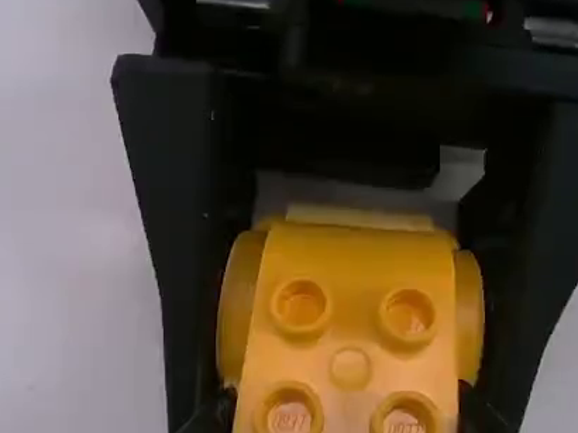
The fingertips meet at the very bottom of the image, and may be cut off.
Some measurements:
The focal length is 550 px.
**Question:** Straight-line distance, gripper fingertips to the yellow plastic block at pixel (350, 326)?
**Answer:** 19 mm

